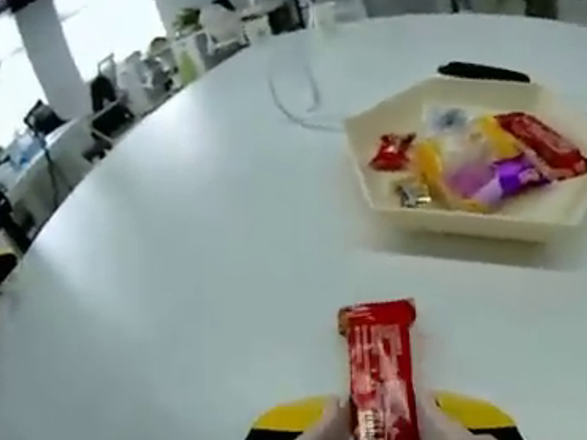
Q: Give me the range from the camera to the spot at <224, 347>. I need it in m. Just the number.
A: 0.194
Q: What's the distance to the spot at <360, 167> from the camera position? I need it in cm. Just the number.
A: 23.0
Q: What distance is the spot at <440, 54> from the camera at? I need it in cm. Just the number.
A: 44.1
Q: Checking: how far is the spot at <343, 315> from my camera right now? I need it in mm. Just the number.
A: 146
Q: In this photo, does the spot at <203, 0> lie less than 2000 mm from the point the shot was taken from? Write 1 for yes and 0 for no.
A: 0
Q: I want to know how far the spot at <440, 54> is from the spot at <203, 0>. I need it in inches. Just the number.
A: 238.6
